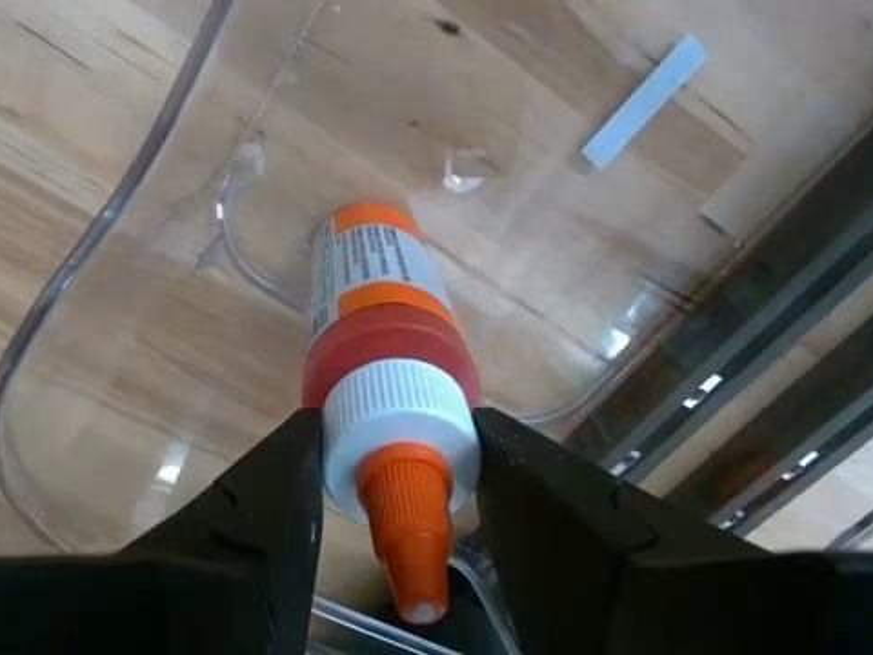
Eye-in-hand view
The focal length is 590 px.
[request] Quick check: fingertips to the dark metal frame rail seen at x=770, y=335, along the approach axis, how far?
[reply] 7.6 centimetres
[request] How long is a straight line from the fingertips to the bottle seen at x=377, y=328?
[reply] 2.0 centimetres
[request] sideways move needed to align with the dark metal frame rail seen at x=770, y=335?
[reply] 12.1 centimetres to the right
